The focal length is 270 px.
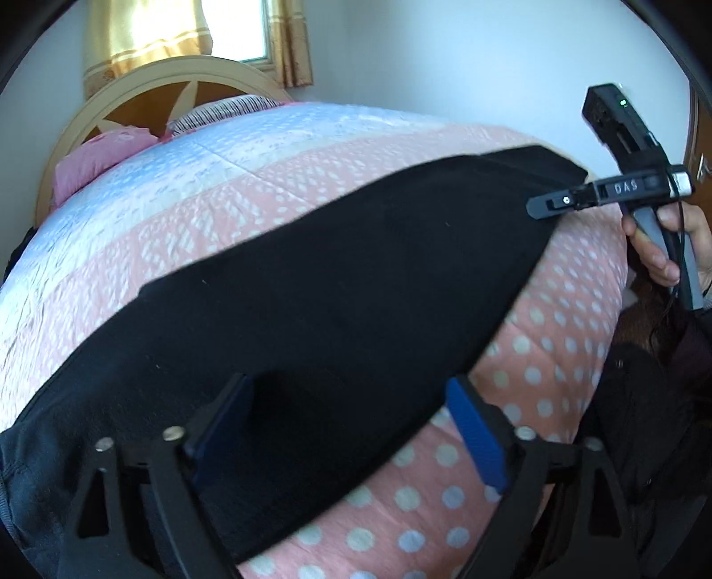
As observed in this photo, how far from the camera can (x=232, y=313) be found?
139mm

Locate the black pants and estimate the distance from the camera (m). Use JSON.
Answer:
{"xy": [321, 303], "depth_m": 0.145}

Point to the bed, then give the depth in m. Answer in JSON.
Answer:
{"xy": [249, 147], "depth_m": 0.459}

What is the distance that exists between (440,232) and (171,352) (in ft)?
0.622

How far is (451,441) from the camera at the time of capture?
0.102 m

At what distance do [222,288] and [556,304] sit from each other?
0.217m

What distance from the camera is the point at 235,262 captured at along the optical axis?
165mm

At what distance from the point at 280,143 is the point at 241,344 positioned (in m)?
0.460

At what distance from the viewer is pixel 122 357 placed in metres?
0.116

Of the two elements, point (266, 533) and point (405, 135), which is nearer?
point (266, 533)

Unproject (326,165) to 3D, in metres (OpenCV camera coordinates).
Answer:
(-0.027, -0.183, 0.325)

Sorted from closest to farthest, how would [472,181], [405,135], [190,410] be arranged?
1. [190,410]
2. [472,181]
3. [405,135]

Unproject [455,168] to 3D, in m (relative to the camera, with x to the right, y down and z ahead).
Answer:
(0.124, -0.155, 0.266)

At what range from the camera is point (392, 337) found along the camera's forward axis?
5.16 inches

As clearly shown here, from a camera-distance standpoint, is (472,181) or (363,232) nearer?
(363,232)

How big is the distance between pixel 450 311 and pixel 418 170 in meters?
0.193

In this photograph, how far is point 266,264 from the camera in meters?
0.163

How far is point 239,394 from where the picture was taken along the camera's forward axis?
94mm

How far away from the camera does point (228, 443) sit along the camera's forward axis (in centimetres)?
8.0
